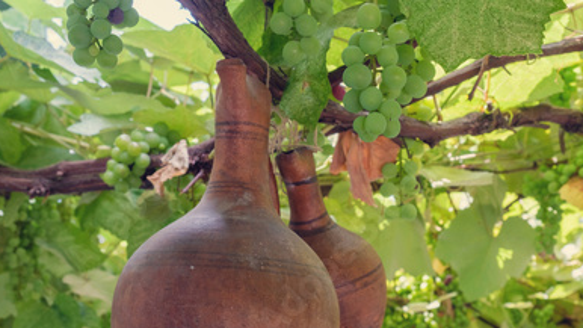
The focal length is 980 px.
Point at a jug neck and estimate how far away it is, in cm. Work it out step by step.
Pixel: (242, 138)
Endpoints: (237, 59), (245, 204)
Apparent span = √((245 - 237)² + (204 - 59)²) = 145 px
Actual span ≈ 11.2 cm
Depth = focal length · actual span / apparent span = 980 · 11.2 / 145 = 75.7 cm
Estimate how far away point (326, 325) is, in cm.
71.5
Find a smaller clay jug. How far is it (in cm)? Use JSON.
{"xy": [337, 260], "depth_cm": 84.2}
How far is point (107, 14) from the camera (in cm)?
76.1
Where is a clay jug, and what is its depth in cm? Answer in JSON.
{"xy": [227, 301], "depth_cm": 67.4}
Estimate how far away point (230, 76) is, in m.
0.75
